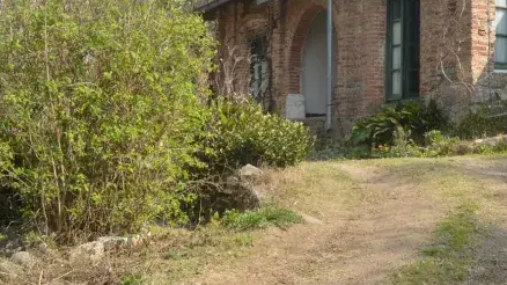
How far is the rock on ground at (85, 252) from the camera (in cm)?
778.5
